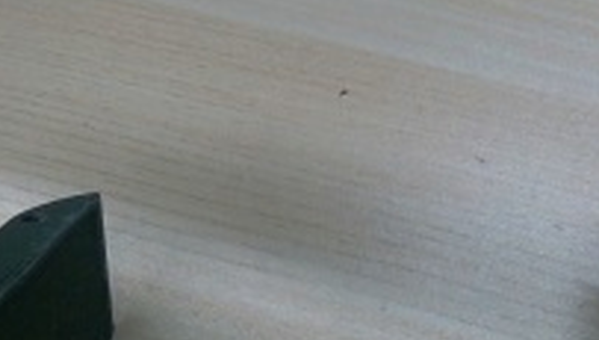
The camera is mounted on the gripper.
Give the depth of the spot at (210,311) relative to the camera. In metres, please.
0.103 metres
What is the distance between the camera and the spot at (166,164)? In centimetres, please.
11.7 centimetres
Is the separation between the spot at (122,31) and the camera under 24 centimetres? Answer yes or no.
yes
